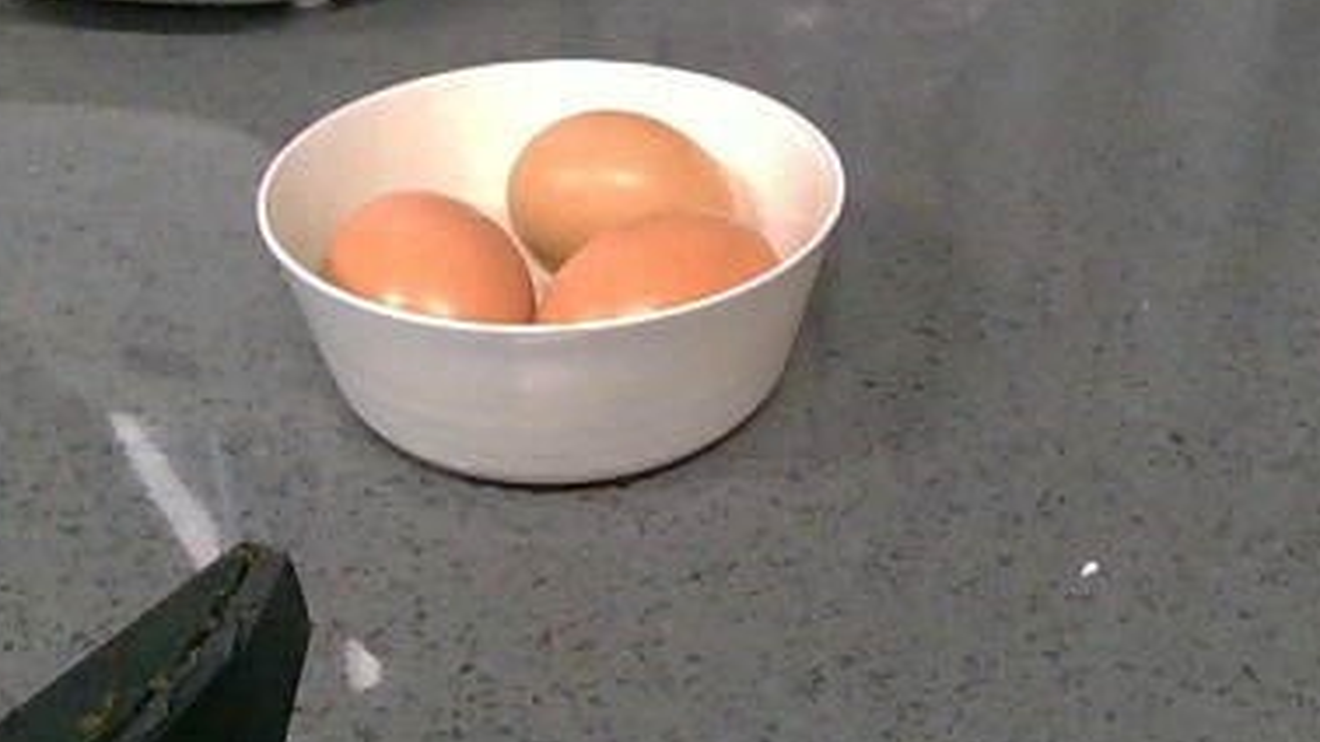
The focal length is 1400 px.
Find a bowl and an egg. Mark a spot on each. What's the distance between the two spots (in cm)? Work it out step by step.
Bowl: pixel (498, 400), depth: about 24.9 cm
Egg: pixel (414, 250), depth: about 26.8 cm
Difference across the image: about 3.3 cm
Depth difference = 26.8 - 24.9 = 1.9 cm
Straight-line distance = sqrt(difference across the image^2 + depth difference^2) = sqrt(3.3^2 + 1.9^2) = 3.8 cm
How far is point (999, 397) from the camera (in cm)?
30.3
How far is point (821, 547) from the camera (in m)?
0.261
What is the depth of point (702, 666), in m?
0.235
